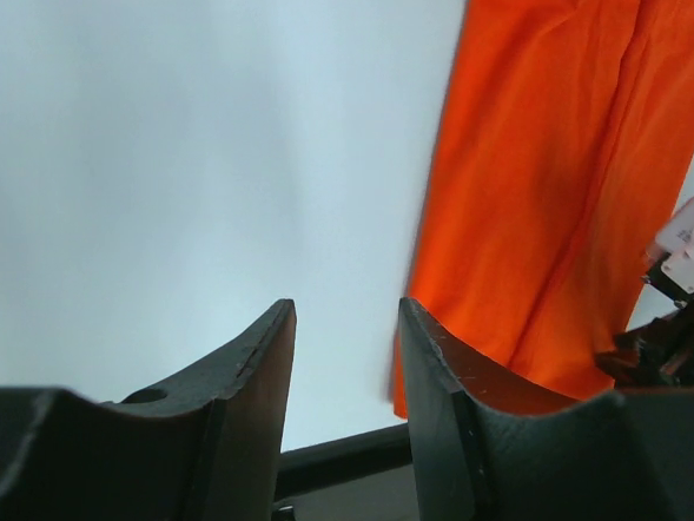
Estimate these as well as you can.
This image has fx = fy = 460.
pixel (607, 349) compared to pixel (304, 279), nearer:
pixel (304, 279)
pixel (284, 12) depth estimate:
23.3 centimeters
pixel (557, 324) distance from viewpoint:
33.7 centimeters
point-to-point distance pixel (543, 230)–pixel (557, 324):
7.4 centimeters
pixel (543, 230)-pixel (269, 59) closer to camera:
pixel (269, 59)
pixel (554, 285) z distance from camera:
33.0 centimeters
